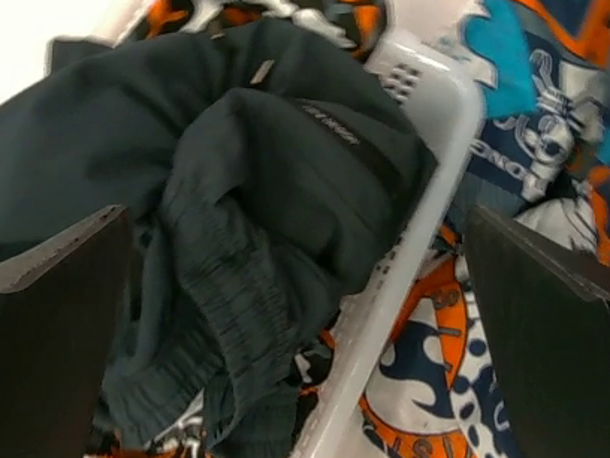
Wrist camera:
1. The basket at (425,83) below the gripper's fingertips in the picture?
No
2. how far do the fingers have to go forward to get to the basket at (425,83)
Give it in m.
Approx. 0.214 metres
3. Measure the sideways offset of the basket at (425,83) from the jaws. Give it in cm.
8.7 centimetres right
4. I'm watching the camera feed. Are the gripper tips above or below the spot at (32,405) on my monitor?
Above
